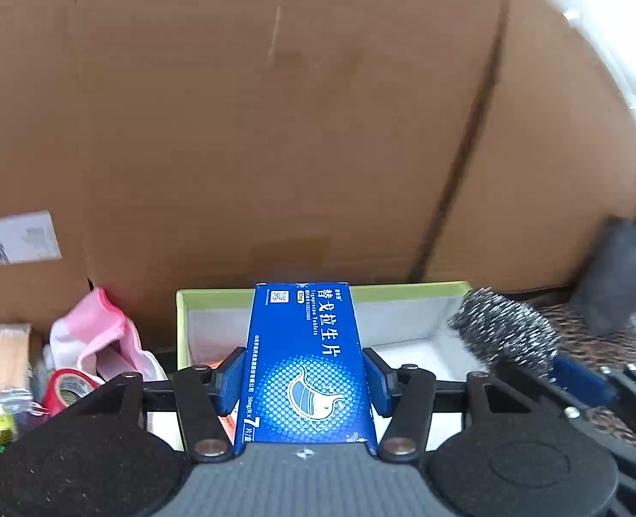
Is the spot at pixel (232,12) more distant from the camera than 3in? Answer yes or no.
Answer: yes
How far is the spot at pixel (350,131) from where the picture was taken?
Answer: around 9.2in
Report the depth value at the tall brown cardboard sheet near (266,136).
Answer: around 8.3in
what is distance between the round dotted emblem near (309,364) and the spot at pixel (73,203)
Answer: around 7.8in
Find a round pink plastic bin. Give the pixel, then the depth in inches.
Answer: not found
